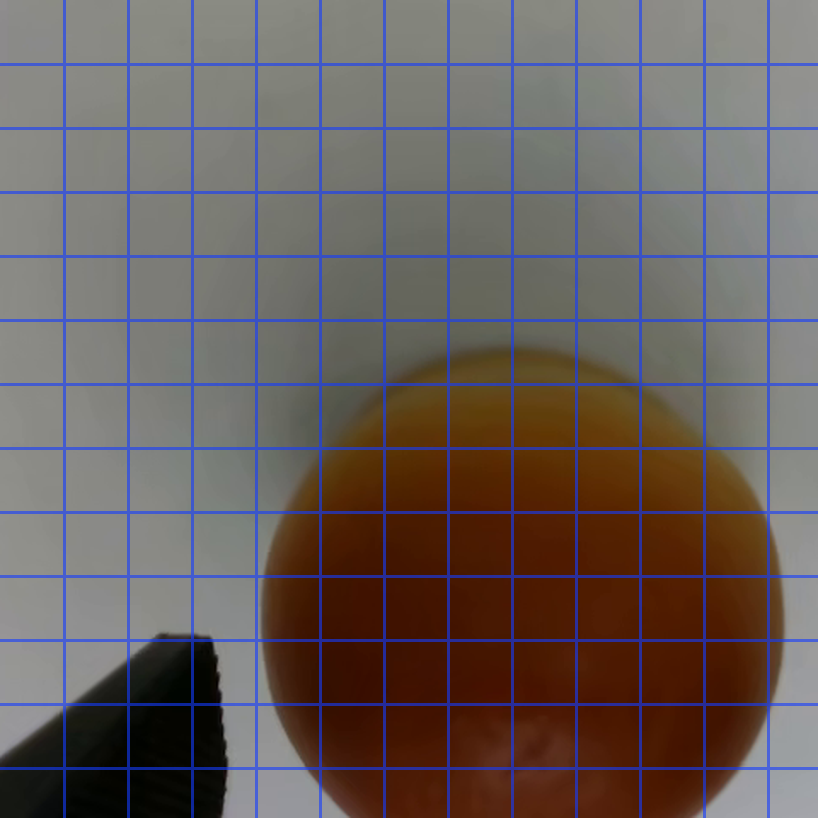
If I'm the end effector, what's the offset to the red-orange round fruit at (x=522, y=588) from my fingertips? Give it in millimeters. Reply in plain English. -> 2mm to the left, 14mm up and 5mm back to reach the red-orange round fruit at (x=522, y=588).
